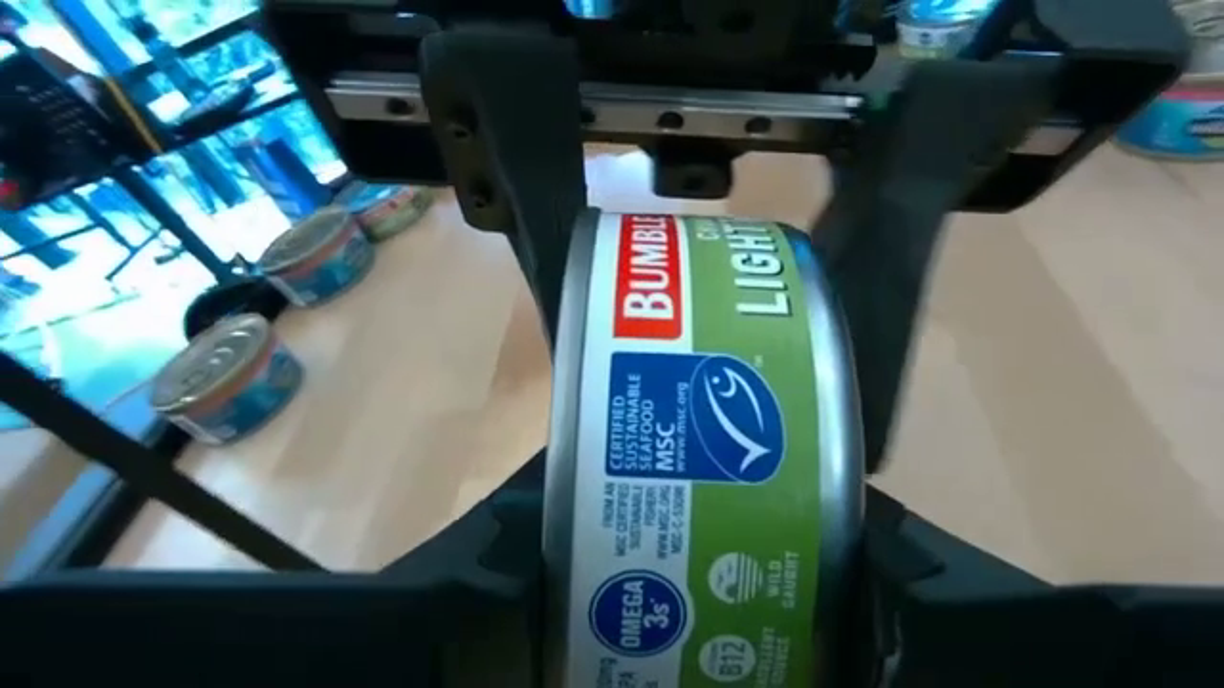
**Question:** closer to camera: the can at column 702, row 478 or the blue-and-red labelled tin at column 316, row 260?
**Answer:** The can.

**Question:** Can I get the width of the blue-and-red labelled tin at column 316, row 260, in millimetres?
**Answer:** 79 mm.

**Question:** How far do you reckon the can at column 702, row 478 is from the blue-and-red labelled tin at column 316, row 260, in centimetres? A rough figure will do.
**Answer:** 48 cm.

